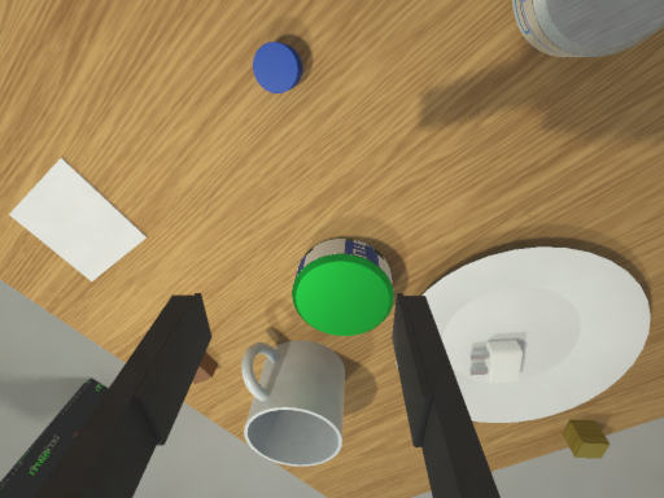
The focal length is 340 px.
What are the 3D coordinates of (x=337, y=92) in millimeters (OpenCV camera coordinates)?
(4, -108, 231)

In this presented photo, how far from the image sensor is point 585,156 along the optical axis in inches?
9.47

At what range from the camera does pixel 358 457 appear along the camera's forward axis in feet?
1.464

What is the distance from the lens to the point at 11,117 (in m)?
0.255

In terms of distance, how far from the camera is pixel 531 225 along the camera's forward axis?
0.269m

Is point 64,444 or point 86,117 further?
point 64,444

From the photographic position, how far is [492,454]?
1.388ft

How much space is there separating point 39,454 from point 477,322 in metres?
1.736

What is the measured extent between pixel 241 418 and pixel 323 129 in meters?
0.365

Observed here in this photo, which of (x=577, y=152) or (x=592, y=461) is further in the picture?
(x=592, y=461)

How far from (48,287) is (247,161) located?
255mm

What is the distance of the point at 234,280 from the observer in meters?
0.317

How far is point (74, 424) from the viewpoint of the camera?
1412 mm

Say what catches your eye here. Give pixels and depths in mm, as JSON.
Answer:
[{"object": "charger", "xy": [499, 361], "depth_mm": 314}, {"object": "tile", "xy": [77, 221], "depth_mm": 294}, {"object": "plate", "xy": [553, 323], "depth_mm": 311}, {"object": "can", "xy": [343, 287], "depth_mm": 269}, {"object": "mug", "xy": [297, 388], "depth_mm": 298}, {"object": "cylinder", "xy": [276, 68], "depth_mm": 208}]

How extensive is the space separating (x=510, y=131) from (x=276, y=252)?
20.4cm

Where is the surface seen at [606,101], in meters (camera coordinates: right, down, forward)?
(0.182, -0.098, 0.223)

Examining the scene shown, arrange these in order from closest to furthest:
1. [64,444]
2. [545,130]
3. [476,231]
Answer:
[545,130] → [476,231] → [64,444]

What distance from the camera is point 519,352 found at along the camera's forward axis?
309 millimetres
